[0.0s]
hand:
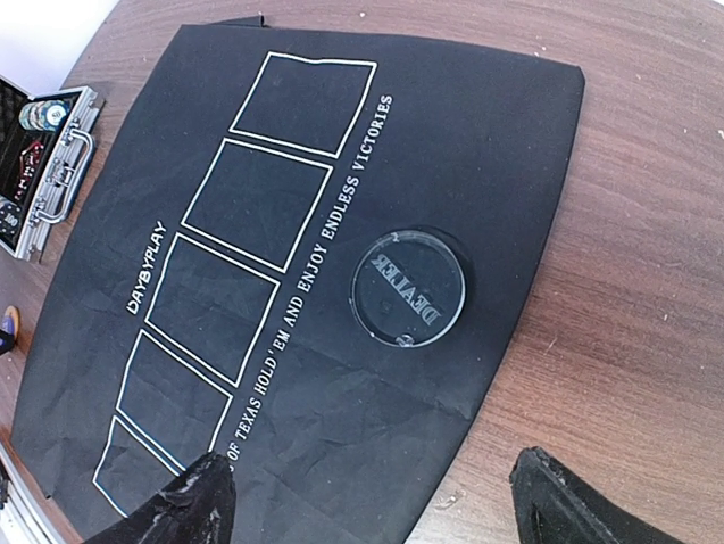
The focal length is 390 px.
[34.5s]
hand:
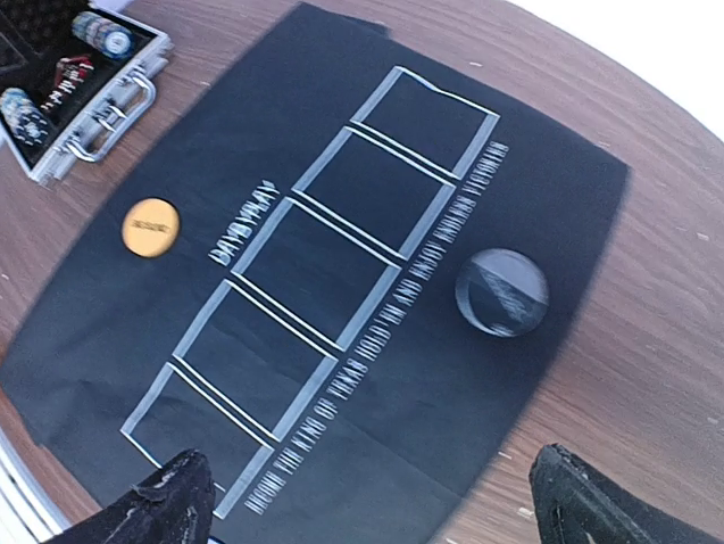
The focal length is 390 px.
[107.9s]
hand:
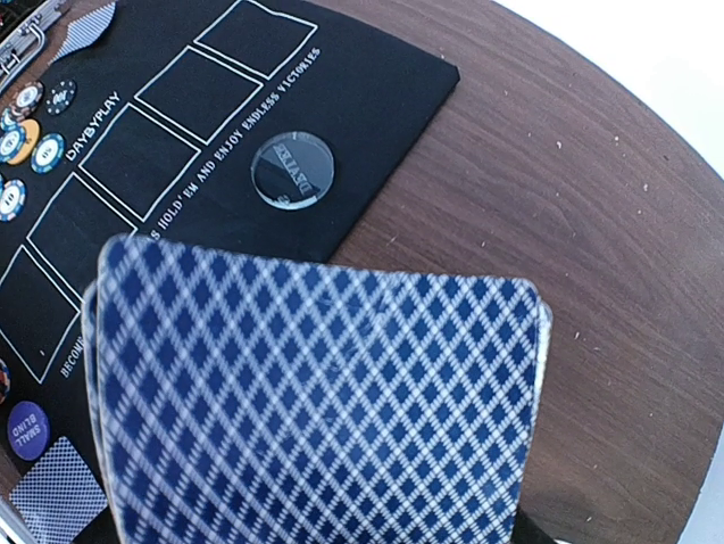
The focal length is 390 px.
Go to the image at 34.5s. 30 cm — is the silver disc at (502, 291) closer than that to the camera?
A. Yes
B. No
A
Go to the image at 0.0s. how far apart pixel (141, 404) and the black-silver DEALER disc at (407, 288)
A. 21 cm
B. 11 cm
A
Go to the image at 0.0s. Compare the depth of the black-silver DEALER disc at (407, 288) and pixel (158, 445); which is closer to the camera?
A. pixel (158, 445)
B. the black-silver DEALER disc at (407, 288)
B
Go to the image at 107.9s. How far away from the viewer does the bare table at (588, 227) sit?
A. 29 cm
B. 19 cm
A
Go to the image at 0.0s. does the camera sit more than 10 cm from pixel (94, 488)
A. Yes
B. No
A
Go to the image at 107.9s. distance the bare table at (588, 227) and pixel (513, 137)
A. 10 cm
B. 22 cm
A
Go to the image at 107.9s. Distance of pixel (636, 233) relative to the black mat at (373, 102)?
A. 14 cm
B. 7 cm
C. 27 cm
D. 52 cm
C
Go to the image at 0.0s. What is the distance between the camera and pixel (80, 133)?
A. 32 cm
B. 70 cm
A
